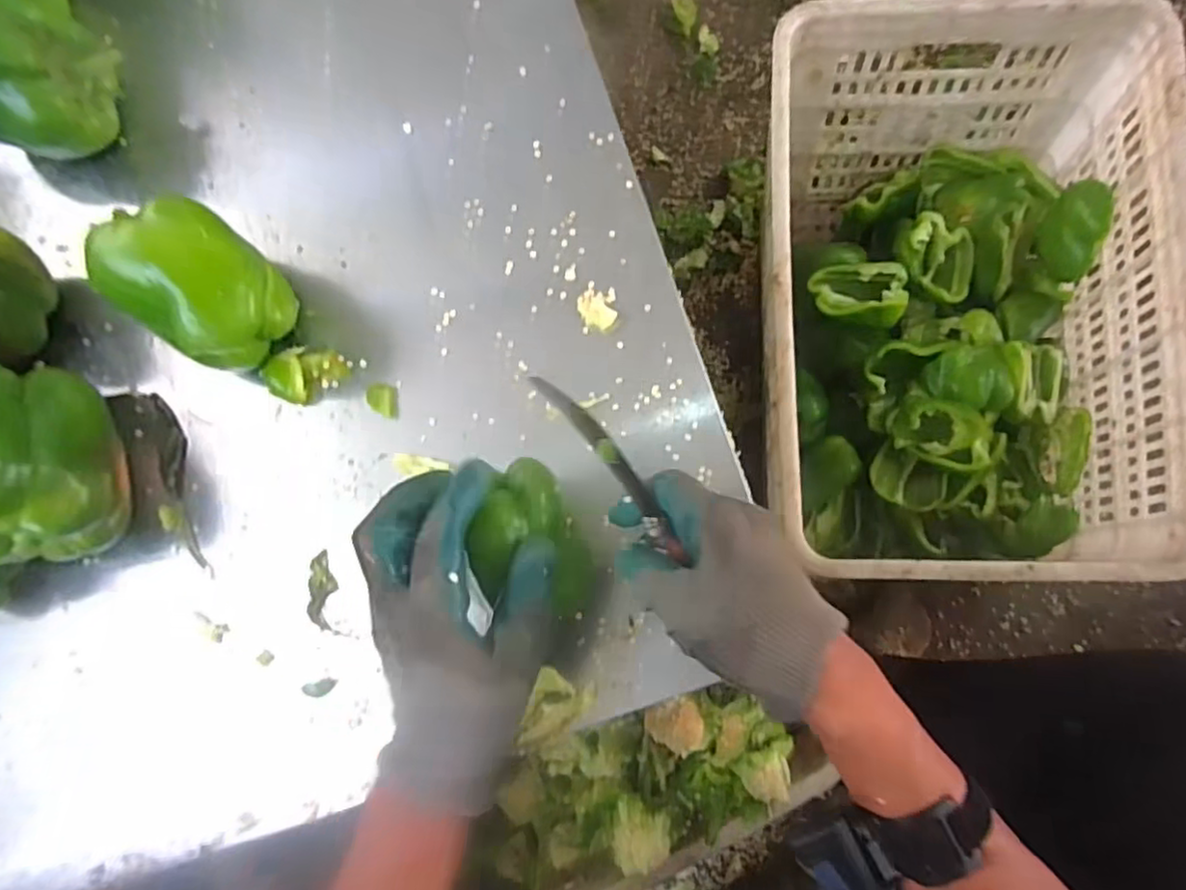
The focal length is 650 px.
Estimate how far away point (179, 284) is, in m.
0.41
